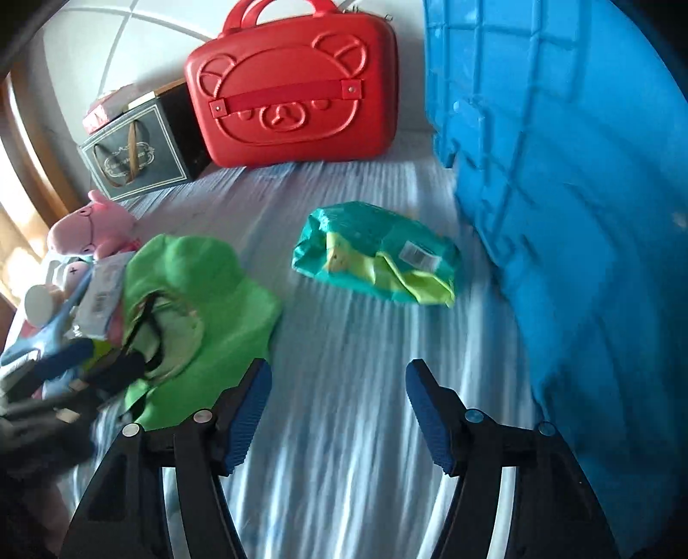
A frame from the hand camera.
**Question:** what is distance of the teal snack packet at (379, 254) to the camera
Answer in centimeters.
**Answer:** 20.7 centimeters from the camera.

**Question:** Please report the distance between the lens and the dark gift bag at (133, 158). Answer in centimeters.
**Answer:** It's about 32.7 centimeters away.

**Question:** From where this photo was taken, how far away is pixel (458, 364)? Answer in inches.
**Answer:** Pixel (458, 364) sits about 7.3 inches away.

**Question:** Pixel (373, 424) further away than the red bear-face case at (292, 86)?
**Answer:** no

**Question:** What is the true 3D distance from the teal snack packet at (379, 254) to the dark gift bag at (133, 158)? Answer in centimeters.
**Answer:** 47.6 centimeters or so.

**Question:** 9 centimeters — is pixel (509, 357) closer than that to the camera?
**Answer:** no

